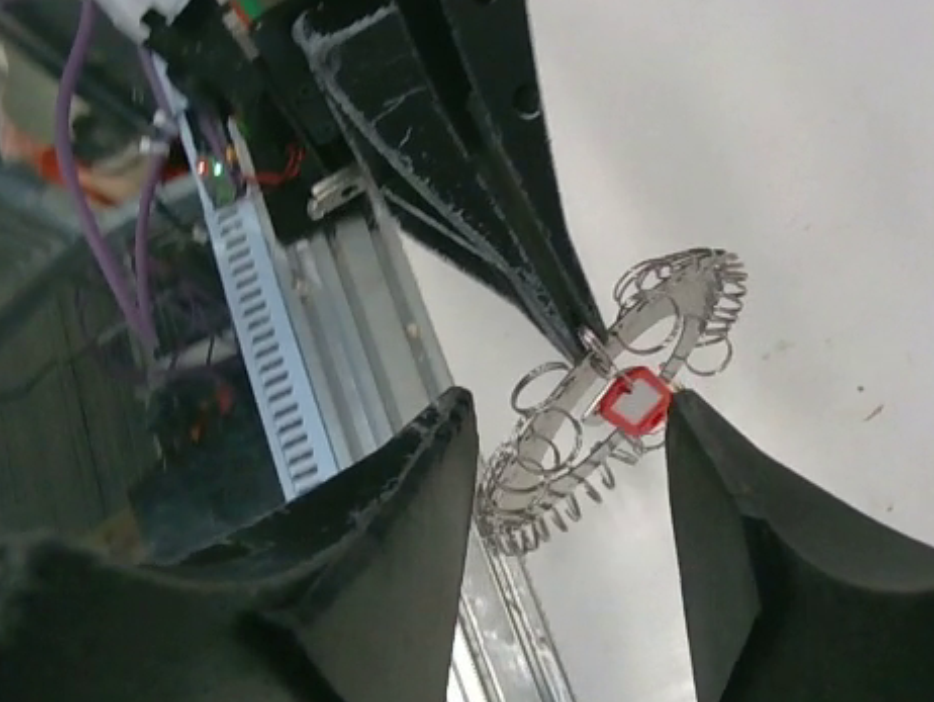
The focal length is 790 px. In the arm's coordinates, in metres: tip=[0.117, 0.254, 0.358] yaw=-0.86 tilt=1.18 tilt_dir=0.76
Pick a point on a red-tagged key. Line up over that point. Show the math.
Red-tagged key: pixel (637, 401)
Going straight down, the gripper lands at: (641, 508)
Offset right in the picture ≈ 0.009 m
Offset up in the picture ≈ 0.018 m
Picture right, in the arm's axes = (cos(yaw), sin(yaw)) = (cos(-0.86), sin(-0.86)) = (0.652, -0.758)
Picture up, in the arm's axes = (-sin(yaw), cos(yaw)) = (0.758, 0.652)
Move = offset right · picture right + offset up · picture up = 0.009 · (0.652, -0.758) + 0.018 · (0.758, 0.652) = (0.020, 0.005) m
New position = tip + move = (0.117, 0.254) + (0.020, 0.005) = (0.137, 0.259) m
Distance to move = √(0.020² + 0.005²) = 0.021 m
Lined up to begin with (within 0.02 m)? 0.021 ≥ 0.02, so no
